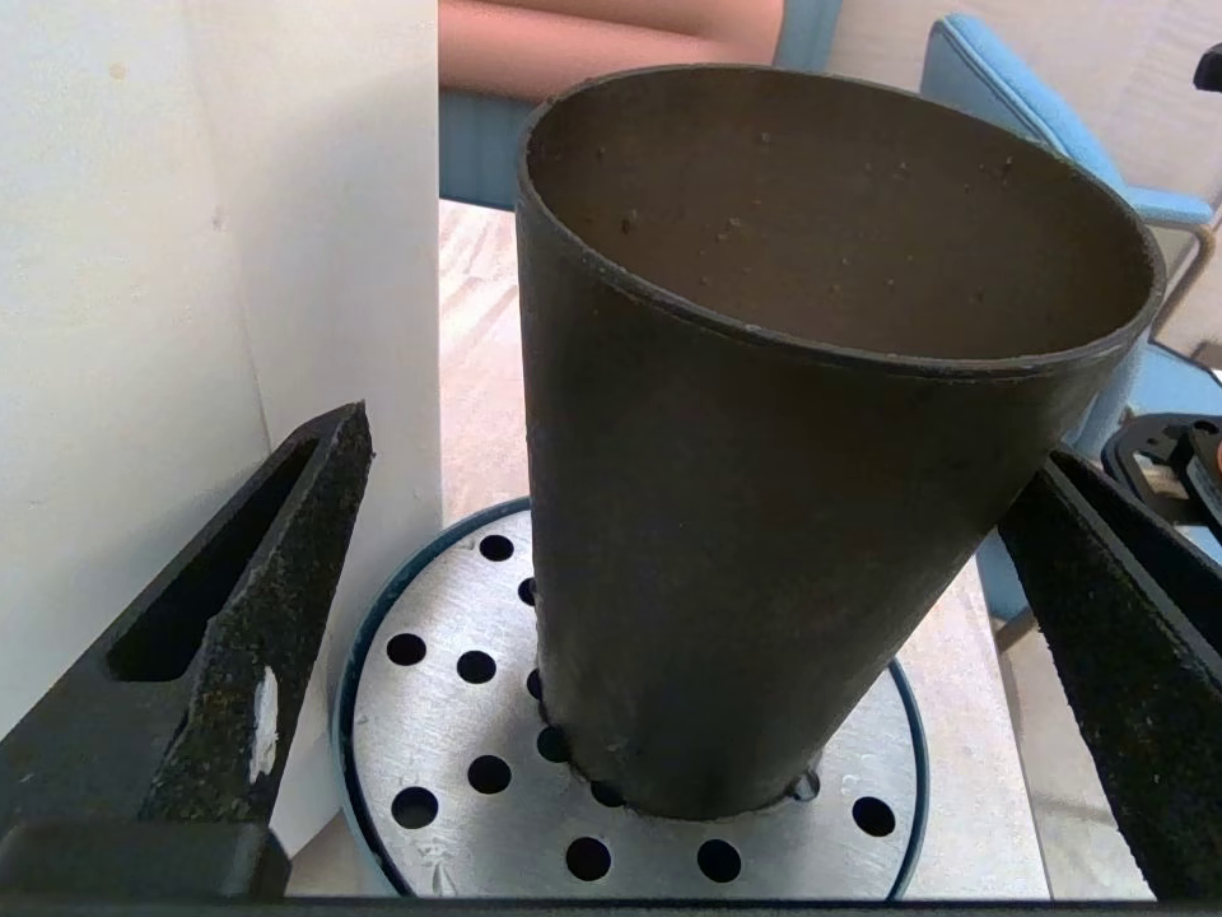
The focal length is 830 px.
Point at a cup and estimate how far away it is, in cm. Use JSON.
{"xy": [777, 511], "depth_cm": 9.0}
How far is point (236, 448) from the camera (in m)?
0.111
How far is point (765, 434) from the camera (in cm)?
8.2
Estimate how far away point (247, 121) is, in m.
0.096
